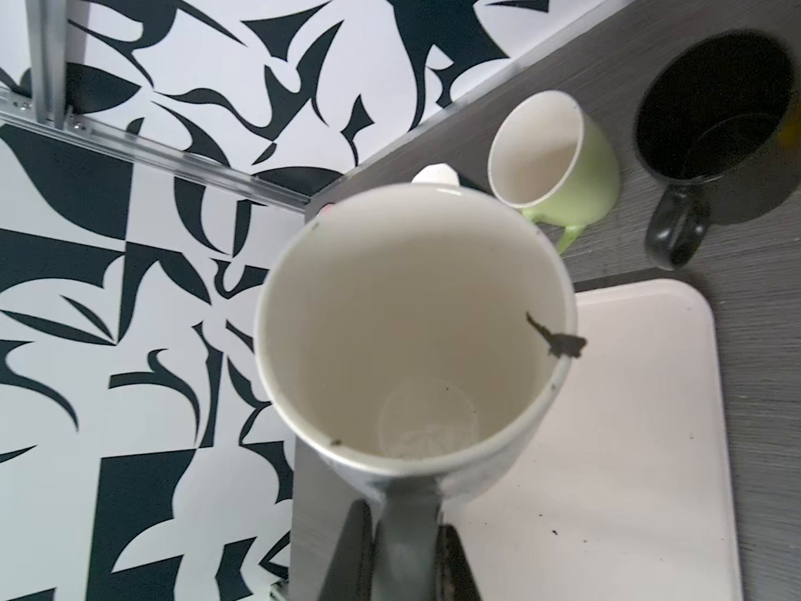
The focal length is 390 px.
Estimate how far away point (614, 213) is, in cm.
35.6
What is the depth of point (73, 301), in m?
0.610
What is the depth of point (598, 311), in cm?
35.5
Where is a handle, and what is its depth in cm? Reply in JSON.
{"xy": [680, 220], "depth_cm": 25.3}
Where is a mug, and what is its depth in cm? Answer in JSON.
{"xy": [531, 149], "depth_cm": 34.1}
